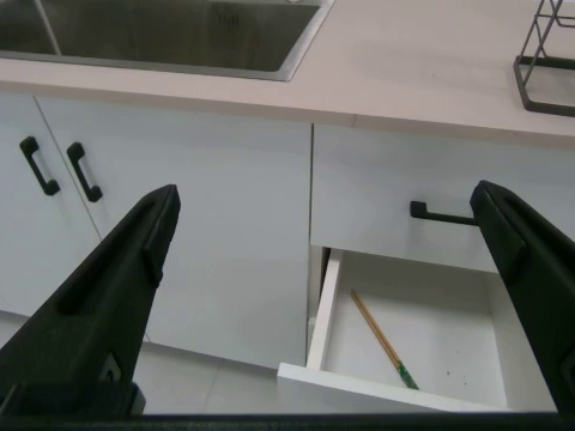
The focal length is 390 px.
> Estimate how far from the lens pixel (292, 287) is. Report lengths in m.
0.678 m.
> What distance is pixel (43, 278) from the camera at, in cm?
84.9 cm.
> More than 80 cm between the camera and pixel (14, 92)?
No.
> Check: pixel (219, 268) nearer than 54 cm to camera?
No.
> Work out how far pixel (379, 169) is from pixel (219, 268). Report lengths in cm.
34.2 cm.
